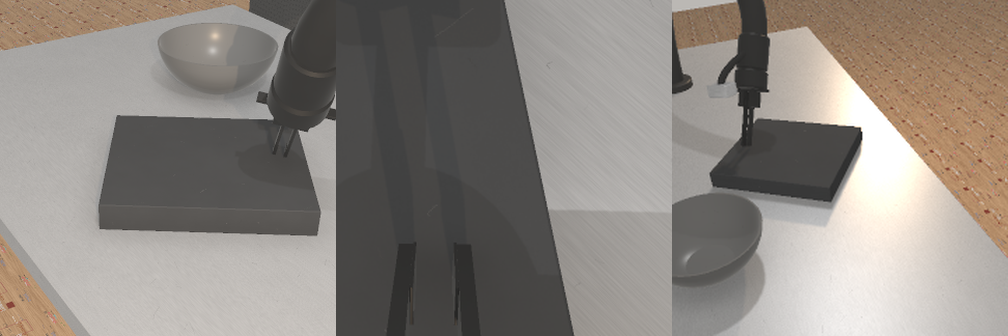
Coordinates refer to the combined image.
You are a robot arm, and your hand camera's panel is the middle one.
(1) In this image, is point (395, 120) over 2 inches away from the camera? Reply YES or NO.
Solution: YES
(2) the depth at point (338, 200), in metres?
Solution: 0.115 metres
